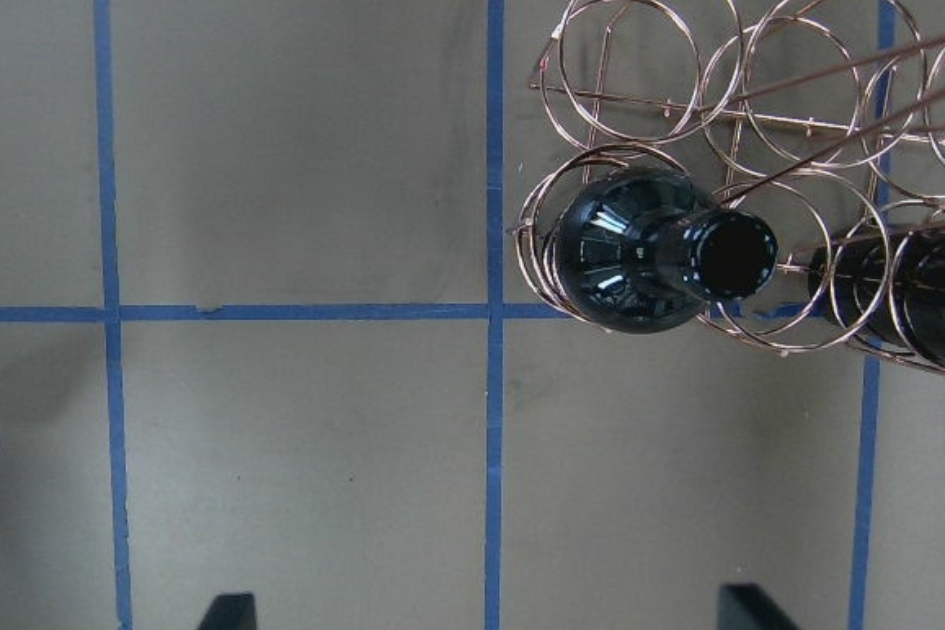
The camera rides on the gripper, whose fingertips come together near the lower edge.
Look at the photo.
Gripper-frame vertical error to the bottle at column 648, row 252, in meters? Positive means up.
0.072

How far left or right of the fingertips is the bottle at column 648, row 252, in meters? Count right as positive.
0.067

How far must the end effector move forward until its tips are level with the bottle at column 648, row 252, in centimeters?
12.0

